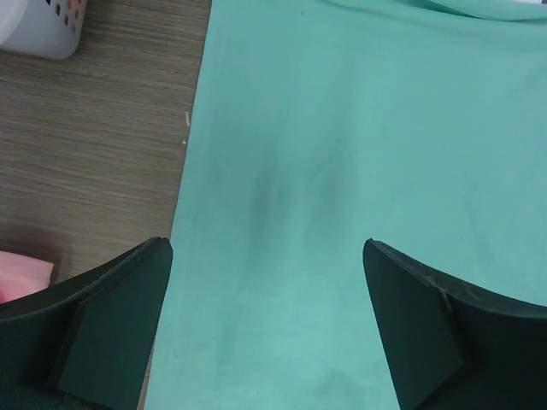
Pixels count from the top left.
How far should the hand move laterally to line up with the white lattice basket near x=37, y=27?
Answer:
Something like 4.9 inches left.
How far must you still advance to be level with the green cloth near x=354, y=120?
Answer:
5.2 inches forward.
Along the line the hand is pointing, how far ahead of the fingertips does the white lattice basket lie?
Answer:
That'd be 4.3 inches.
Right or left: which way to slide the gripper toward the green cloth near x=354, y=120?
Answer:
From what I can see, right.
